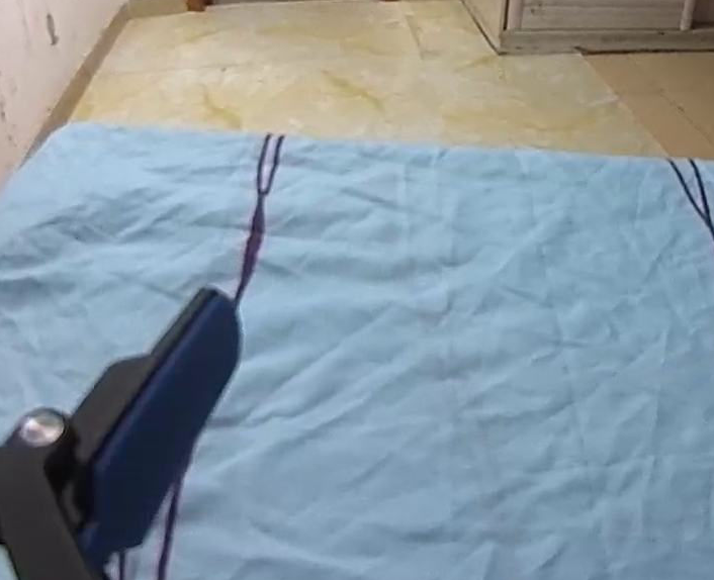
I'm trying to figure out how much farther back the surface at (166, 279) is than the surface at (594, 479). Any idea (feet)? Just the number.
0.2

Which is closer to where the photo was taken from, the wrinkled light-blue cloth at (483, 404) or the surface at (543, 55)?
wrinkled light-blue cloth at (483, 404)

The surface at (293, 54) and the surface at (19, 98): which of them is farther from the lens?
surface at (293, 54)

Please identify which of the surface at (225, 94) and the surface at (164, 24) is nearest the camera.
surface at (225, 94)

